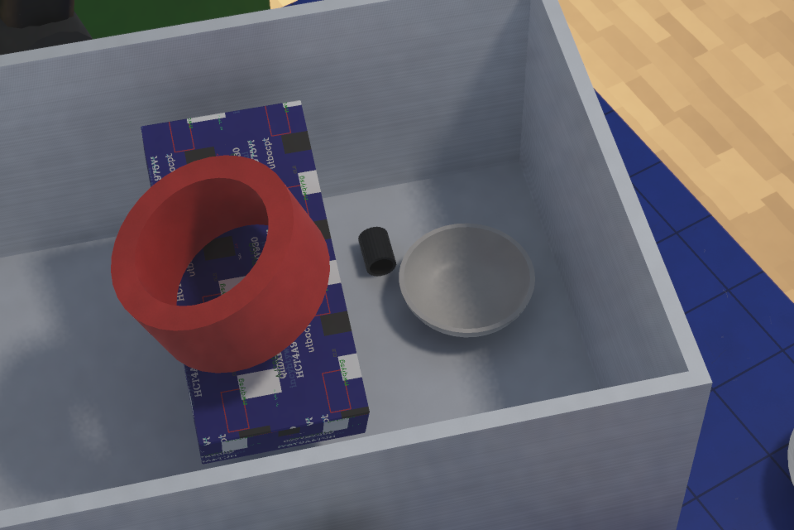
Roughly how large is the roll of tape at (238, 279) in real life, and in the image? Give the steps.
Real size: about 11.4 cm
Opposite edges: (148, 189), (296, 337)
Apparent size = sqrt((296 - 148)^2 + (337 - 189)^2) = 209 px
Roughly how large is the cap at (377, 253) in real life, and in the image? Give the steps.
Real size: about 3.1 cm
Opposite edges: (370, 227), (383, 275)
Apparent size = sqrt((383 - 370)^2 + (275 - 227)^2) = 50 px
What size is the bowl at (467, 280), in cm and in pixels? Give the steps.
Real size: about 8.2 cm
Opposite edges: (399, 280), (534, 280)
Apparent size = 534 - 399 = 135 px
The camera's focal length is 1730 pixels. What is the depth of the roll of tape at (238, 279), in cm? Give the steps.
Depth = focal length * real size / apparent size = 1730 * 11.4 / 209 = 94.4 cm
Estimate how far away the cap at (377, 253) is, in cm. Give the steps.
Depth = focal length * real size / apparent size = 1730 * 3.1 / 50 = 107.3 cm
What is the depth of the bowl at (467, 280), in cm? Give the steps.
Depth = focal length * real size / apparent size = 1730 * 8.2 / 135 = 105.1 cm
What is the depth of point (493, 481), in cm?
86.5
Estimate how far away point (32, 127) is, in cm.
101.1
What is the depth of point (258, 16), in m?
0.99
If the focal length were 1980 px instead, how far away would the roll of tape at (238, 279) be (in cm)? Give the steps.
Depth = focal length * real size / apparent size = 1980 * 11.4 / 209 = 108.0 cm
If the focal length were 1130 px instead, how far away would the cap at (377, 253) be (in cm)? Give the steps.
Depth = focal length * real size / apparent size = 1130 * 3.1 / 50 = 70.1 cm
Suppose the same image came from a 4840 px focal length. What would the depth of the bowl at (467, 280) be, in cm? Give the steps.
Depth = focal length * real size / apparent size = 4840 * 8.2 / 135 = 294.0 cm
